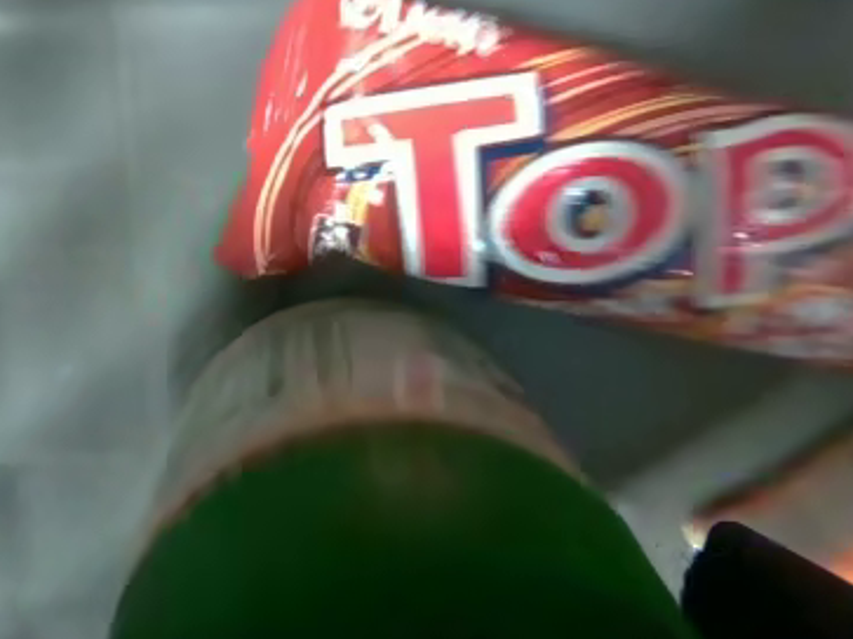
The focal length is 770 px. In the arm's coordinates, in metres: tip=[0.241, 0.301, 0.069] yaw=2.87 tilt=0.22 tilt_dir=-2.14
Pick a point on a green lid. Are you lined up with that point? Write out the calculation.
Green lid: at (386, 574)
Where the gripper would land: (300, 401)
Gap right in the image ≈ 0.005 m
Gap up in the image ≈ 0.016 m (measured in the arm's xy plane; from this camera angle, the point appears below the landing spot)
Image right, in the arm's axes = (cos(yaw), sin(yaw)) = (cos(2.87), sin(2.87)) = (-0.963, 0.268)
Image up, in the arm's axes = (-sin(yaw), cos(yaw)) = (-0.268, -0.963)
Move = gap right × image right + gap up × image up = 0.005 × (-0.963, 0.268) + 0.016 × (-0.268, -0.963) = (-0.009, -0.014) m
Target = tip + move = (0.241, 0.301) + (-0.009, -0.014) = (0.232, 0.287) m
Distance to move = √((-0.009)² + (-0.014)²) = 0.017 m
Lined up (within 0.02 m)? 0.017 < 0.02, so yes
